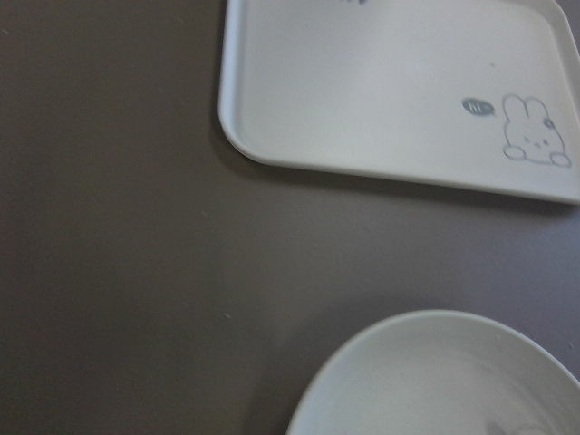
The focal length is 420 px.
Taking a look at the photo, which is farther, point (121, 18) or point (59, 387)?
point (121, 18)

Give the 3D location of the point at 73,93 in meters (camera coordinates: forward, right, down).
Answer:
(0.258, -0.133, -0.077)

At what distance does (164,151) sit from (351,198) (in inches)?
4.69

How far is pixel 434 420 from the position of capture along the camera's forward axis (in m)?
0.223

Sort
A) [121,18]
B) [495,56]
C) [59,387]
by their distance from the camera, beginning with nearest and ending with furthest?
[59,387] → [121,18] → [495,56]

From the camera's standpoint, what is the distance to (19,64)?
25.8 cm

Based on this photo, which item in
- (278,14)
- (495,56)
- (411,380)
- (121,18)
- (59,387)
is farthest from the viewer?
(495,56)

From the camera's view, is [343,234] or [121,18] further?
[121,18]

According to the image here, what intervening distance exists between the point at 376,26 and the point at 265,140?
142mm

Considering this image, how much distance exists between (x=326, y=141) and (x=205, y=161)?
8.0 cm

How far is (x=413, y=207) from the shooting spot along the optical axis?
0.276 meters

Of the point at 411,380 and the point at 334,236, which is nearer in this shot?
the point at 411,380

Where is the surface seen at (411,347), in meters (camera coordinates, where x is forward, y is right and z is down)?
(0.233, 0.067, 0.070)

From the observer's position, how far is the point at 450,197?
0.935ft

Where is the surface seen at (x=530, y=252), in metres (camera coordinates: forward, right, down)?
(0.281, 0.160, 0.022)

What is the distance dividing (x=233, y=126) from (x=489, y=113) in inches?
7.61

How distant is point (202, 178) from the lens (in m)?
0.254

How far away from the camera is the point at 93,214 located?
0.234 m

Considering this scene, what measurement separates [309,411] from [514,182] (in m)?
0.210

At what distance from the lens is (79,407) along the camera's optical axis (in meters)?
0.199

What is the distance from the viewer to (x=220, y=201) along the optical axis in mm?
251

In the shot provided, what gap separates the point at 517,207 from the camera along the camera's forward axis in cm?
29.3

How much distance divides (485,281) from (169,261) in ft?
0.634
